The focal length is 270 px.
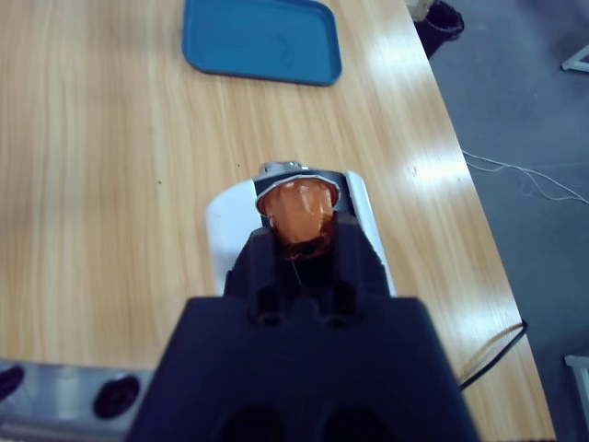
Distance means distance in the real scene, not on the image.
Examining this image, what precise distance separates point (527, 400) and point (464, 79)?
1.756 m

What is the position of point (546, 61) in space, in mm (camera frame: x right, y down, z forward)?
(1696, -1200, 1826)

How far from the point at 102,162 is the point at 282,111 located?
0.798 feet

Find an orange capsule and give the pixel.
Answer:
[300,210]

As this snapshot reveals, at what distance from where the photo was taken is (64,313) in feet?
0.922

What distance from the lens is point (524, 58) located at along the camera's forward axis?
176.9cm

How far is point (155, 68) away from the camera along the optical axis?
0.375 metres

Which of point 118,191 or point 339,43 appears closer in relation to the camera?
point 118,191

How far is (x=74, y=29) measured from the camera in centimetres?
36.3

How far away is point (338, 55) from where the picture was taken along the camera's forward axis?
1.456 ft

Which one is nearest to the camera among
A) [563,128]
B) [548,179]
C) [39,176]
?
[39,176]

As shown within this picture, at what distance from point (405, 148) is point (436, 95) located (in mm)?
139

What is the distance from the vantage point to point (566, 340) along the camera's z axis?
51.29 inches

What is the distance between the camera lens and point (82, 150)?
12.84 inches

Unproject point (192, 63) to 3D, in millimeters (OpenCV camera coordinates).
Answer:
(-154, -242, 385)

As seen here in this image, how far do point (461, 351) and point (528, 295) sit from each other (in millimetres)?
1296

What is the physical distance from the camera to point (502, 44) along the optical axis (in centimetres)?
174.7

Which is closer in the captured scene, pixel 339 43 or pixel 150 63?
pixel 150 63
